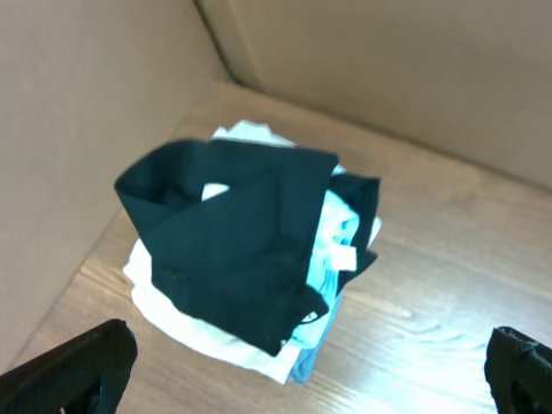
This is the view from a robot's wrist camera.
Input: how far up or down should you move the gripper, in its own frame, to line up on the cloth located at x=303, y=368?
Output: down 0.307 metres
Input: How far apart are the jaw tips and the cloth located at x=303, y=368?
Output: 0.399 metres
